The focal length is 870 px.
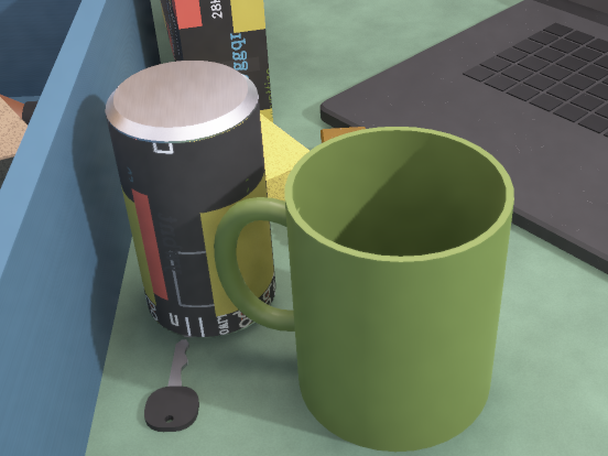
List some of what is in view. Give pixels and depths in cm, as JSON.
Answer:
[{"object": "key", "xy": [173, 399], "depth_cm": 40.1}, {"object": "mug", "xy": [387, 314], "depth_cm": 32.4}, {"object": "can", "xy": [190, 187], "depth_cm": 37.2}]

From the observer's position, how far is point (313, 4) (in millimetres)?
734

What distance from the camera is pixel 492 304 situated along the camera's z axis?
0.346 meters

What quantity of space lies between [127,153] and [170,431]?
0.405 feet

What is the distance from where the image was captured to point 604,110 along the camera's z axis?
1.834 ft

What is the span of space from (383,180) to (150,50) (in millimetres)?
258

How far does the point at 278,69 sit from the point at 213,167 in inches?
11.55

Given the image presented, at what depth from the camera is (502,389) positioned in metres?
0.398

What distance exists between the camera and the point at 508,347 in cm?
41.9

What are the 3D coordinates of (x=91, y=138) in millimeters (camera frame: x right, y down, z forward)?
(-101, -43, 421)

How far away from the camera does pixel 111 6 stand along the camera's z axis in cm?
47.8

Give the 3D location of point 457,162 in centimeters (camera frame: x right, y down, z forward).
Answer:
(6.6, -2.8, 37.2)

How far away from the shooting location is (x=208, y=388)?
16.10 inches

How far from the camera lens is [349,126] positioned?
0.565m
